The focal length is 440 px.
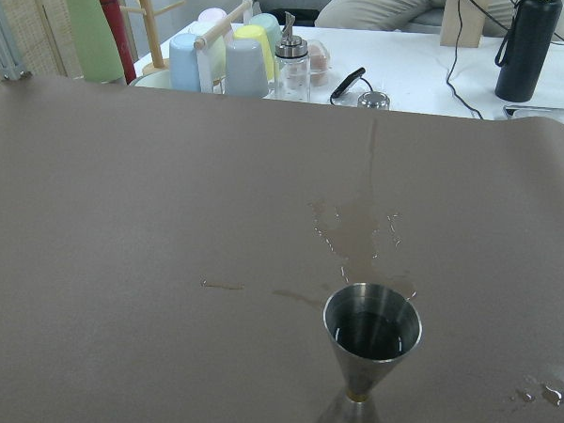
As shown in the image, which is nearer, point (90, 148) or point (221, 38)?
point (90, 148)

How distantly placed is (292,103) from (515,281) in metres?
0.40

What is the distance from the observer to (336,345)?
20.6 cm

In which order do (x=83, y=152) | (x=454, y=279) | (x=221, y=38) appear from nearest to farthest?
(x=454, y=279) < (x=83, y=152) < (x=221, y=38)

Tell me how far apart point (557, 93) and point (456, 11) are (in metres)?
0.32

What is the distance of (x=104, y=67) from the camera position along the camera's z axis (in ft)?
2.53

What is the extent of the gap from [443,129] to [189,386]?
1.490 ft

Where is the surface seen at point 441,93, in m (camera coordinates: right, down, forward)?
(0.328, -0.243, 0.899)

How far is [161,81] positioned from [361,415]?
0.73 m

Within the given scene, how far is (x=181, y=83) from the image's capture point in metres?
0.73

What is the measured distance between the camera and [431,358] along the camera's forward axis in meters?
0.32

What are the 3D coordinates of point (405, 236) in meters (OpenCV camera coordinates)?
(0.120, 0.024, 0.425)

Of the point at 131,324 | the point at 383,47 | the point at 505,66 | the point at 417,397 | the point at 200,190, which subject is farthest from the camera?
the point at 383,47

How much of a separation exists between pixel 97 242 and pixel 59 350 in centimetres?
12.2

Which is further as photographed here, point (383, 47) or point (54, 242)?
point (383, 47)

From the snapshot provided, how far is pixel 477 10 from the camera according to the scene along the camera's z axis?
40.83 inches

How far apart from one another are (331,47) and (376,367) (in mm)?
1051

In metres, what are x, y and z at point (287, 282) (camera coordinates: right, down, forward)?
(0.005, 0.063, 0.385)

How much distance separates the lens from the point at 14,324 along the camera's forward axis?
35.8 cm

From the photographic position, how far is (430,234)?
0.43 m

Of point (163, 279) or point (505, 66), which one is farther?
point (505, 66)

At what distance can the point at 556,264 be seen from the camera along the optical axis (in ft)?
1.28

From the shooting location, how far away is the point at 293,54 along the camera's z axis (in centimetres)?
67.4
